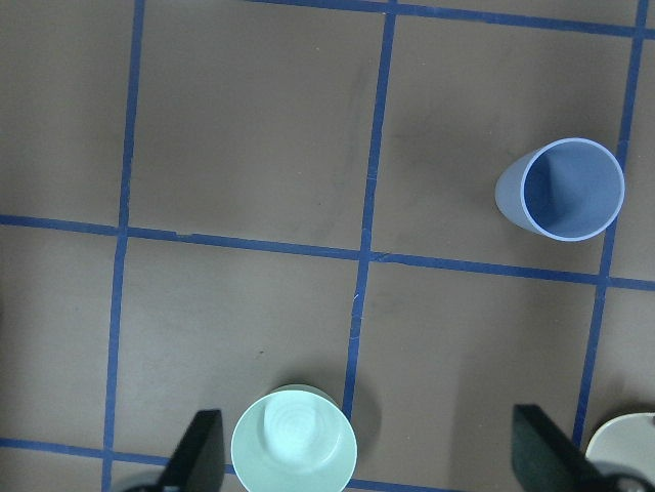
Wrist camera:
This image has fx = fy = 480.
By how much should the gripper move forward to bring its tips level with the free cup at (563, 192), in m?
0.291 m or so.
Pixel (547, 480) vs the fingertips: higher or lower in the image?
In the image, pixel (547, 480) appears lower than the fingertips.
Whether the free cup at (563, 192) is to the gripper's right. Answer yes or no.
Yes
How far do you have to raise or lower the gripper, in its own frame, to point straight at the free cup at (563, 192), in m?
Move the gripper 0.076 m up.
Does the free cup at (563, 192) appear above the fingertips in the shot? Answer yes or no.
Yes.
